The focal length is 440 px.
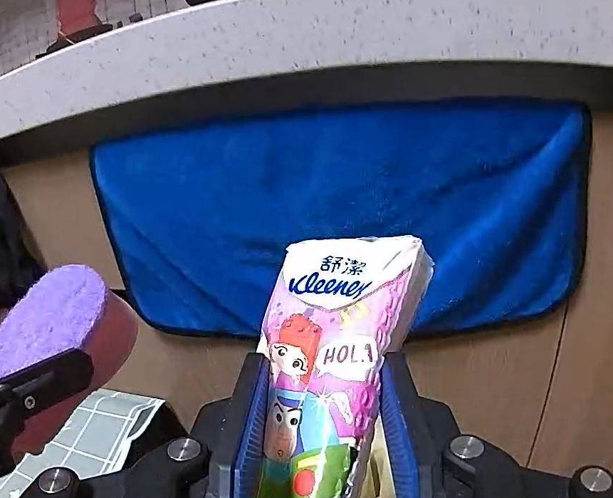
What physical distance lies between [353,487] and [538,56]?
9.35 inches

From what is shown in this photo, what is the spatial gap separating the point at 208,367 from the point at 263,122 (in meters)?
0.223

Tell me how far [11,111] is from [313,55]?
0.262 m

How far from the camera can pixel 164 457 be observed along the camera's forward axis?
7.4cm

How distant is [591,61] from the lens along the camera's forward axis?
0.201 meters

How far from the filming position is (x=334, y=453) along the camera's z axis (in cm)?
9.5

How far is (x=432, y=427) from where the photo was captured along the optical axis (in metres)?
0.081

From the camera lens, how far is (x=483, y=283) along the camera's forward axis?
0.282m

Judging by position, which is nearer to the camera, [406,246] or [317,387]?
[317,387]

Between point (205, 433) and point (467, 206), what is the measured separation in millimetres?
231

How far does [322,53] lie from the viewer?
23.7cm

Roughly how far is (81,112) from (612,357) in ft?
1.481

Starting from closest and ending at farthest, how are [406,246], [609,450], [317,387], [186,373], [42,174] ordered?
1. [317,387]
2. [406,246]
3. [609,450]
4. [42,174]
5. [186,373]

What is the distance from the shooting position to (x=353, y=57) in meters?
0.234

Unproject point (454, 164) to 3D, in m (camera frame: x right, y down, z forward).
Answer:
(0.092, -0.053, 0.260)

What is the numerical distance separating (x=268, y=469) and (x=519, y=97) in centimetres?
24.7

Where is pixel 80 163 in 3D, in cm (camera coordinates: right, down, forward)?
(-18.9, -7.1, 32.6)

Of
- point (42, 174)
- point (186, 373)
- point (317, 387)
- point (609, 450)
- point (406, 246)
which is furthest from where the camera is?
point (186, 373)

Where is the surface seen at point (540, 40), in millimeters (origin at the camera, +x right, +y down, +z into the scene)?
(133, -120, 205)

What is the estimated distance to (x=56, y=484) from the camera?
0.062 m

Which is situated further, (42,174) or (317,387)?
(42,174)

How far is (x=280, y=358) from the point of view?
4.48 inches

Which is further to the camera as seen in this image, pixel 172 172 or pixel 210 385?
pixel 210 385
